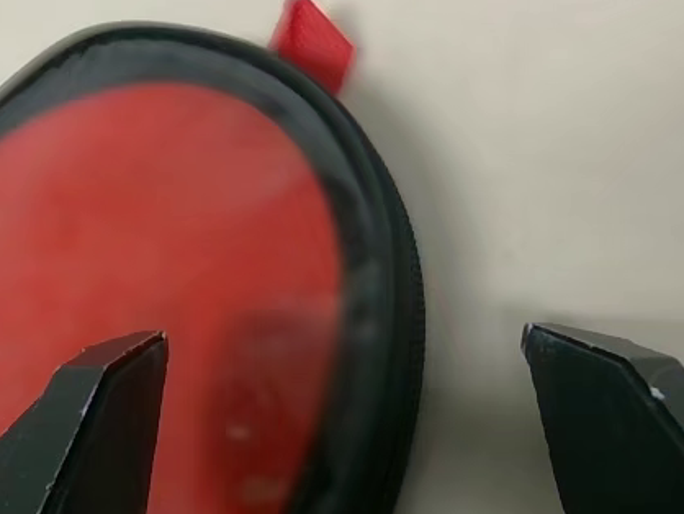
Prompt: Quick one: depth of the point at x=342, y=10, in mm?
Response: 173 millimetres

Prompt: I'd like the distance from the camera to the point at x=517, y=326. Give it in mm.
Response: 119 millimetres

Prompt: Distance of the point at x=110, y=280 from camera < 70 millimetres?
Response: No

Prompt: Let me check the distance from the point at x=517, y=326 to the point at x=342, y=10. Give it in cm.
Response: 9.9 centimetres

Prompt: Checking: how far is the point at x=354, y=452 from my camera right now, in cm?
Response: 10.0 centimetres

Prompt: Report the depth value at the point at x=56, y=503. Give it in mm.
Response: 57 millimetres

